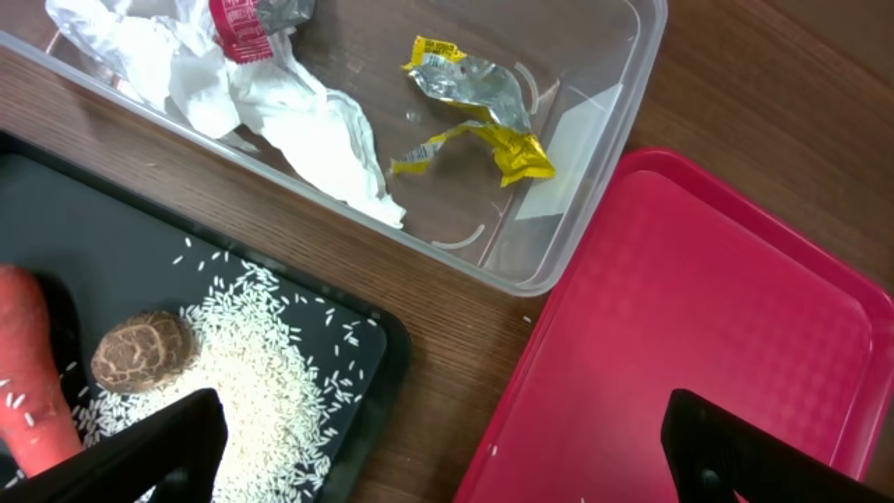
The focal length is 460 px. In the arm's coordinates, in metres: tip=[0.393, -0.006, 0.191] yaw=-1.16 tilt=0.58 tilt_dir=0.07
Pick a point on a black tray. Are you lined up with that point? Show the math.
Black tray: at (91, 236)
Going straight down, the gripper lands at: (377, 332)
Offset right in the image ≈ -0.165 m
Offset up in the image ≈ 0.054 m
Image right, in the arm's axes = (cos(yaw), sin(yaw)) = (cos(-1.16), sin(-1.16)) = (0.399, -0.917)
Image up, in the arm's axes = (-sin(yaw), cos(yaw)) = (0.917, 0.399)
Move = offset right * image right + offset up * image up = -0.165 * (0.399, -0.917) + 0.054 * (0.917, 0.399) = (-0.016, 0.173) m
New position = tip + move = (0.393, -0.006) + (-0.016, 0.173) = (0.377, 0.167) m
Length of the move = sqrt((-0.016)^2 + 0.173^2) = 0.174 m
Lined up (within 0.02 m)? 0.174 >= 0.02, so no
